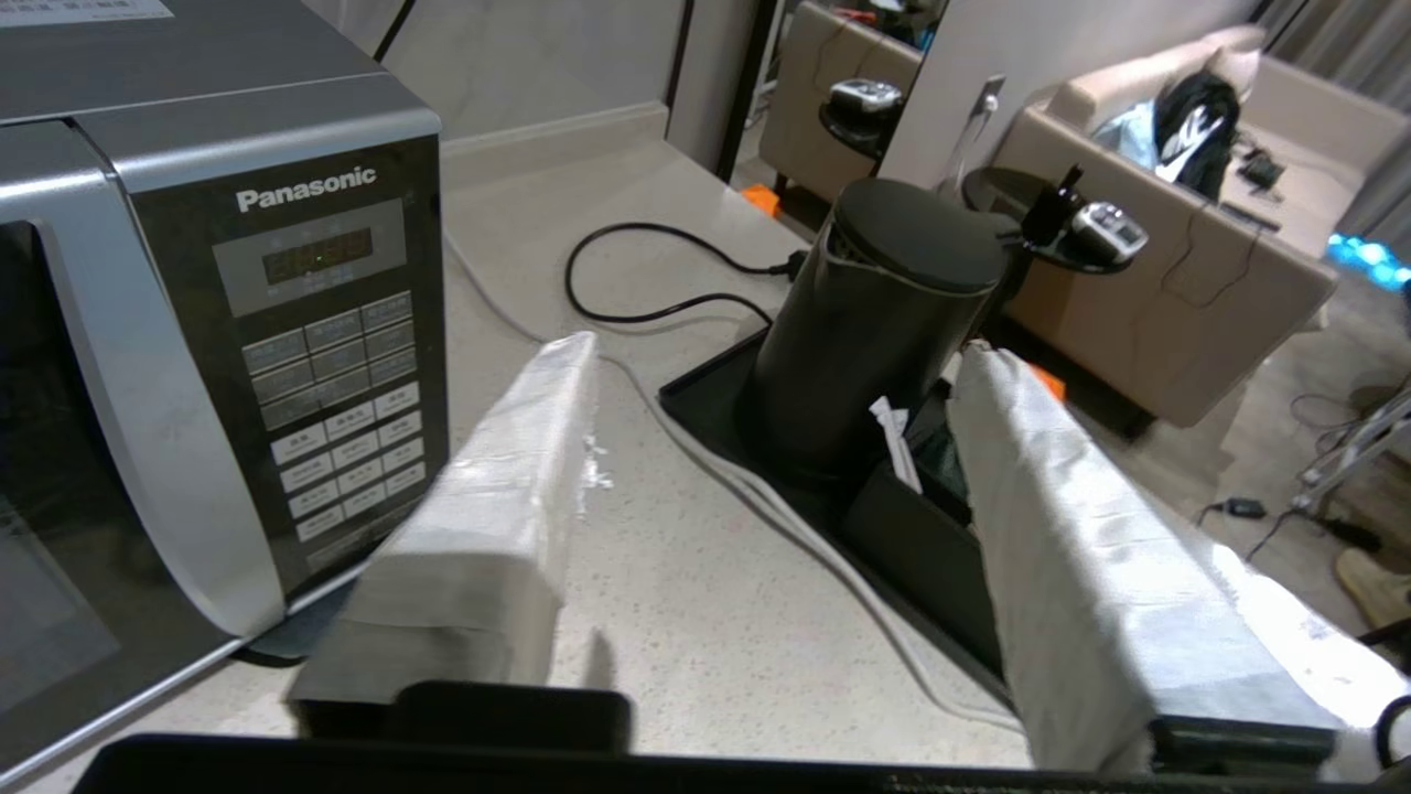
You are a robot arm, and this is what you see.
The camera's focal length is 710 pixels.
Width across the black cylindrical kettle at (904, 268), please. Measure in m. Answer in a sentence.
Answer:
From the image, the width of the black cylindrical kettle at (904, 268) is estimated at 0.111 m.
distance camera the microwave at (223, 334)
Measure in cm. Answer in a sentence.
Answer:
The estimated depth of the microwave at (223, 334) from the camera is 23.5 cm.
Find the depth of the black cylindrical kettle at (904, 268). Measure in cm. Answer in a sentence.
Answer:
The black cylindrical kettle at (904, 268) sits 41.7 cm from the camera.
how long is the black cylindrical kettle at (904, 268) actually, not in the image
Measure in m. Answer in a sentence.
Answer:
The longest side of the black cylindrical kettle at (904, 268) is approximately 0.224 m.
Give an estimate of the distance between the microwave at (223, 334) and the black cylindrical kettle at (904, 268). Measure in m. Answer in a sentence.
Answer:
Taking depth into account, the microwave at (223, 334) and the black cylindrical kettle at (904, 268) are 0.337 m apart.
